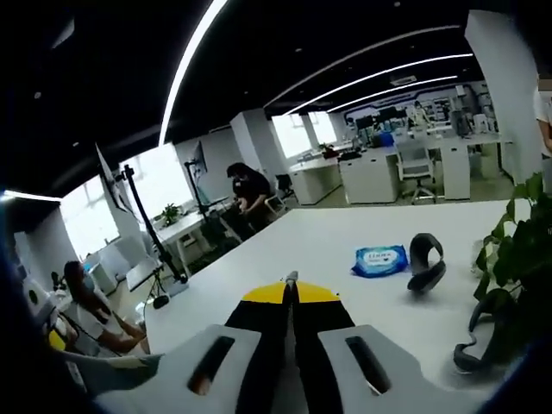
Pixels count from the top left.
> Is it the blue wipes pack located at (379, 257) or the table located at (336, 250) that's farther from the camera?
table
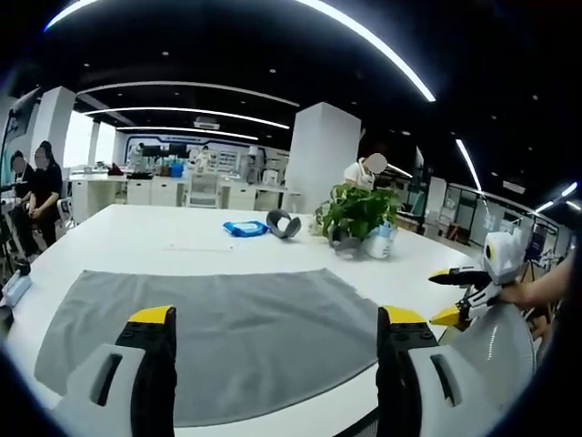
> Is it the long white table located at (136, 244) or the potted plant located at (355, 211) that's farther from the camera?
potted plant
